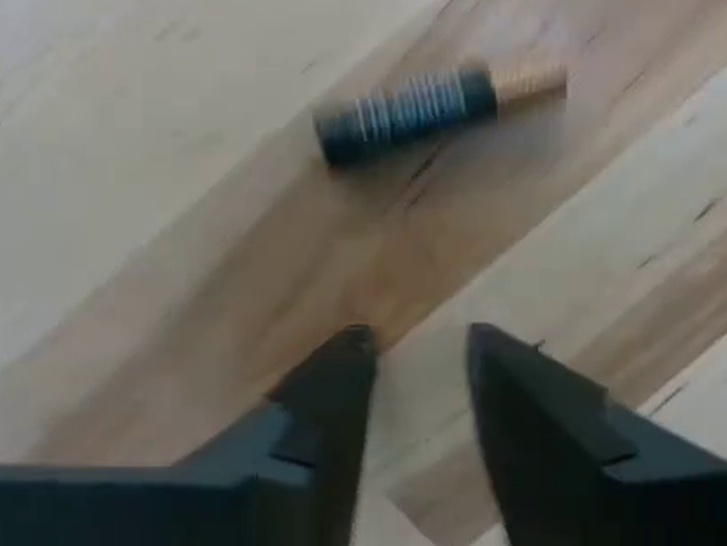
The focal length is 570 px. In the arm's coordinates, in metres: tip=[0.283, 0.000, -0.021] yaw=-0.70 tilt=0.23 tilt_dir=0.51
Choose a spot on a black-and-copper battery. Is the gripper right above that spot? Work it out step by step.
Black-and-copper battery: at (366, 126)
Going straight down, the gripper lands at: (425, 351)
Error right in the image ≈ -0.012 m
Error up in the image ≈ 0.042 m
Image right, in the arm's axes = (cos(yaw), sin(yaw)) = (cos(-0.70), sin(-0.70)) = (0.765, -0.644)
Image up, in the arm's axes = (-sin(yaw), cos(yaw)) = (0.644, 0.765)
Move = error right × image right + error up × image up = -0.012 × (0.765, -0.644) + 0.042 × (0.644, 0.765) = (0.018, 0.040) m
New position = tip + move = (0.283, 0.000) + (0.018, 0.040) = (0.301, 0.040) m
Distance to move = √(0.018² + 0.040²) = 0.044 m
Lined up (within 0.02 m)? 0.044 ≥ 0.02, so no
